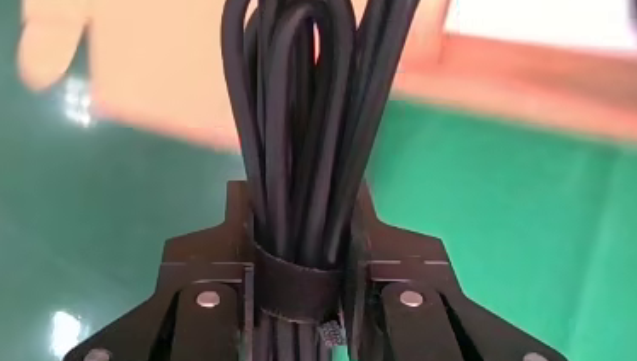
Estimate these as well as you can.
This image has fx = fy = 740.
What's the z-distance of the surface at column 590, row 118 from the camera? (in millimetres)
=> 283 millimetres
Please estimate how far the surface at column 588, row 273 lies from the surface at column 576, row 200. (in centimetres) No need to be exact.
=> 3 centimetres
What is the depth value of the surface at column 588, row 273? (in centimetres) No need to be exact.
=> 31 centimetres
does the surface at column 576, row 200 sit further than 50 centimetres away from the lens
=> no
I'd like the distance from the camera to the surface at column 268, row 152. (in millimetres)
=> 138 millimetres
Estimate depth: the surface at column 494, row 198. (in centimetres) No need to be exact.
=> 33 centimetres
